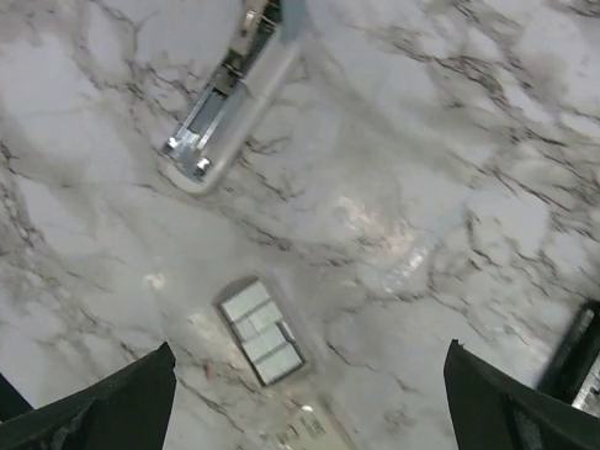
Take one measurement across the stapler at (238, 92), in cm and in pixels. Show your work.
Real size ≈ 3.5 cm
Edge pixels: (210, 76), (266, 108)
Apparent size = √((266 - 210)² + (108 - 76)²) = 64 px
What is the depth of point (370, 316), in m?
0.256
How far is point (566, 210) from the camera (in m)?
0.242
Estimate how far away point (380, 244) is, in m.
0.257
